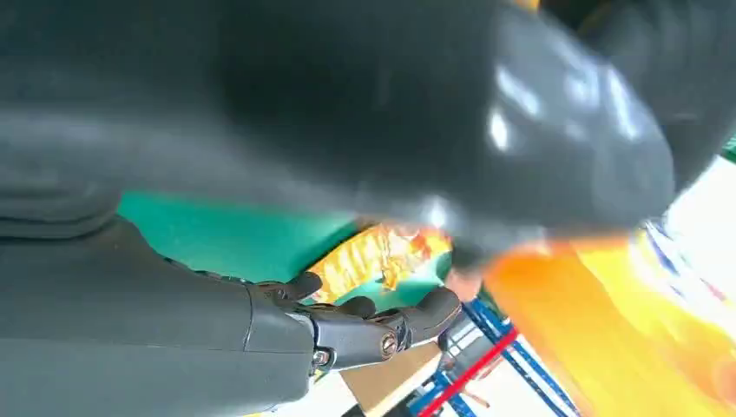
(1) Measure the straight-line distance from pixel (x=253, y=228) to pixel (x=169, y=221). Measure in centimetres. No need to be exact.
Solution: 8
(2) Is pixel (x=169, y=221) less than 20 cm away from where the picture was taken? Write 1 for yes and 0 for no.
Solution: 0
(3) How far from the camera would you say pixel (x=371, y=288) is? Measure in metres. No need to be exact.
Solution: 0.65
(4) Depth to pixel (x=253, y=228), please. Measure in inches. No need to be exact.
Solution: 14
